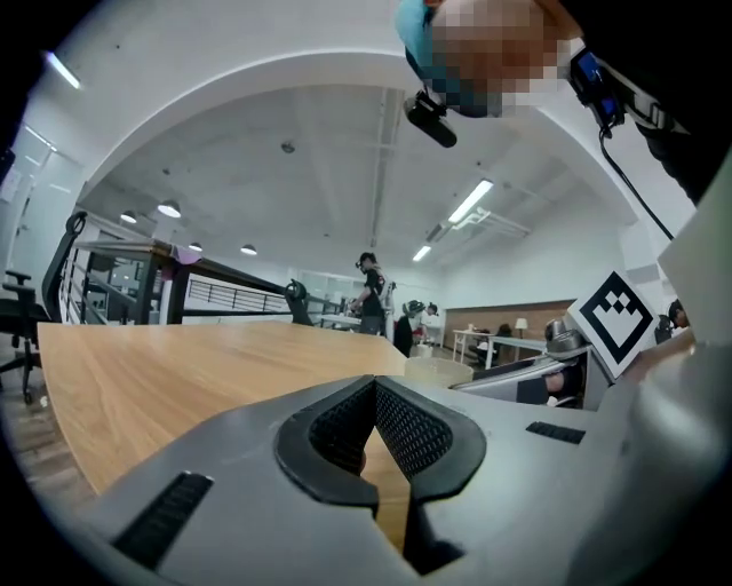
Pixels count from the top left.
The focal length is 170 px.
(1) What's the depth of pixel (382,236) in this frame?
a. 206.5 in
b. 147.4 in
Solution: a
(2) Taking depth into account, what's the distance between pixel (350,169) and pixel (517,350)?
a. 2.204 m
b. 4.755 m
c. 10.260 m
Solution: b
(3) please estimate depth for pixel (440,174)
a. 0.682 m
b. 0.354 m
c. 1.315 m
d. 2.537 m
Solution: d
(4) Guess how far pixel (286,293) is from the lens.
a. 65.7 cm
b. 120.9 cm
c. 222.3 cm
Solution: b
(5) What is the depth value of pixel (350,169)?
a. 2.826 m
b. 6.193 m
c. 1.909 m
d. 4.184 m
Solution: a
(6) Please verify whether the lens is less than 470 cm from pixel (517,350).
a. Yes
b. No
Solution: a
